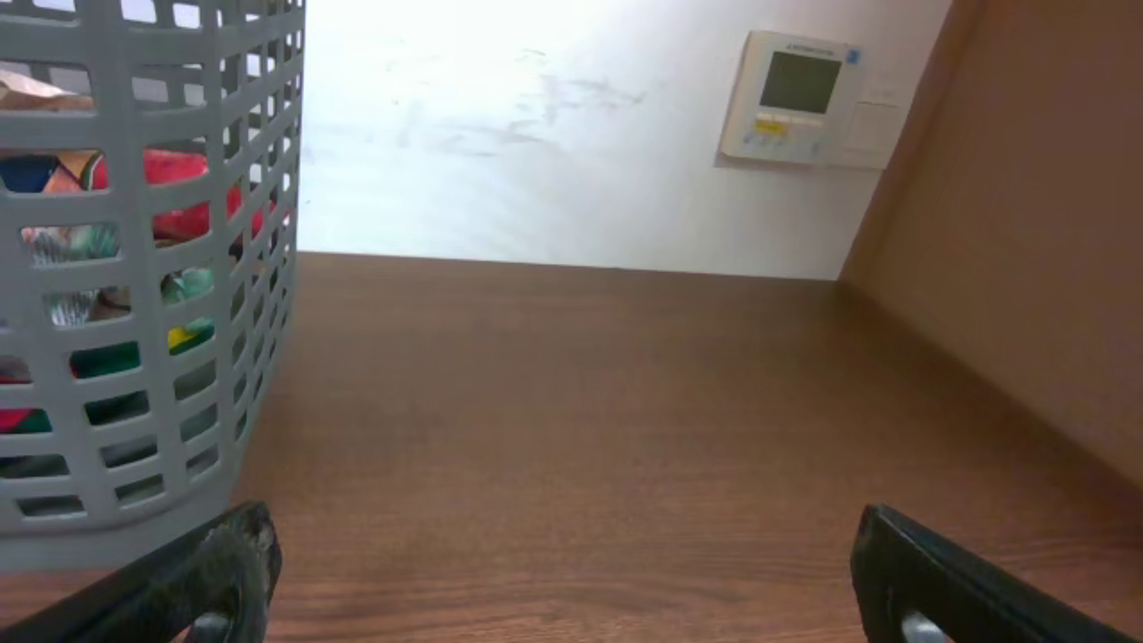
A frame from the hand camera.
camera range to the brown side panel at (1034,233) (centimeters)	54.0
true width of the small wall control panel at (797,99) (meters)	0.126
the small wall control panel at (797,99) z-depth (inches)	24.4
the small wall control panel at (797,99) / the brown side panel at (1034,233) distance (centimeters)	26.0
